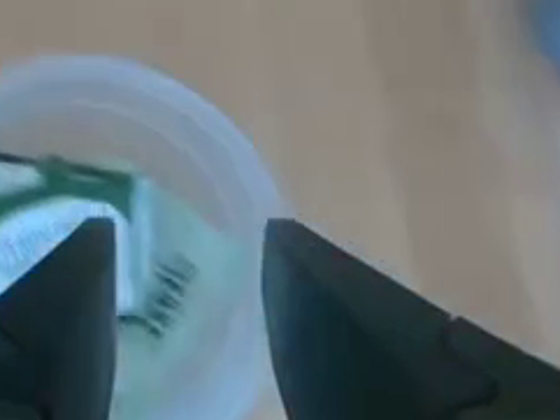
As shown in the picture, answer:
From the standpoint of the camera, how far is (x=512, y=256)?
31.5cm

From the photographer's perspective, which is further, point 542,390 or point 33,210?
point 33,210

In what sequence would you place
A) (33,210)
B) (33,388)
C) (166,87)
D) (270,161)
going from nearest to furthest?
(33,388) < (33,210) < (166,87) < (270,161)

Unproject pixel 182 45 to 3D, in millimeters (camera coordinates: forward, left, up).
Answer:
(273, 36, 60)

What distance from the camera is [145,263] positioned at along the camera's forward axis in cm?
19.9

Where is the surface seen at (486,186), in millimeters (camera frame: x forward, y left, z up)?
(320, -78, 10)

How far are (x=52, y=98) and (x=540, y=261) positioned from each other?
20.8 centimetres

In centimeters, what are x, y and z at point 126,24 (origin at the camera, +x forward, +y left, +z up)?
(26.5, 5.5, 6.7)

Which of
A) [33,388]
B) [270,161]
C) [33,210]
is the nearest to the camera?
[33,388]

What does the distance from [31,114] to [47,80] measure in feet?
0.033

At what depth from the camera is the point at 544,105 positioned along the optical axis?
34.8cm

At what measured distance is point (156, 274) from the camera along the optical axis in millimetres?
202

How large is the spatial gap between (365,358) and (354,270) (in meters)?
0.016

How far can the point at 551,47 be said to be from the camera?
35.9 centimetres

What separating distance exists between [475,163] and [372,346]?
25.7 cm

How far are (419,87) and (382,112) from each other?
0.078 ft

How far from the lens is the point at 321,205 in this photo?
0.281 meters

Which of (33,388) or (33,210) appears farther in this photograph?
(33,210)

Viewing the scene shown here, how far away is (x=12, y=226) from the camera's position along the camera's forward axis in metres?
0.177

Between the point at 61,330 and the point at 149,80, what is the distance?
141mm

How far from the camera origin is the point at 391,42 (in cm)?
32.0

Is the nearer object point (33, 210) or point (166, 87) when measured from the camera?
point (33, 210)

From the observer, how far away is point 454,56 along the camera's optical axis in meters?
0.334
